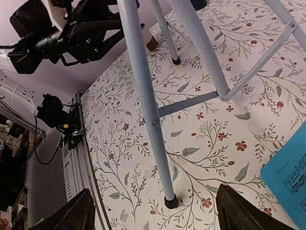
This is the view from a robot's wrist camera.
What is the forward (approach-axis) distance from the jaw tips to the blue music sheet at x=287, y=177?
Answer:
Estimated 3.9 cm.
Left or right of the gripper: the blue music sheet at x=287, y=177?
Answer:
Right for the blue music sheet at x=287, y=177.
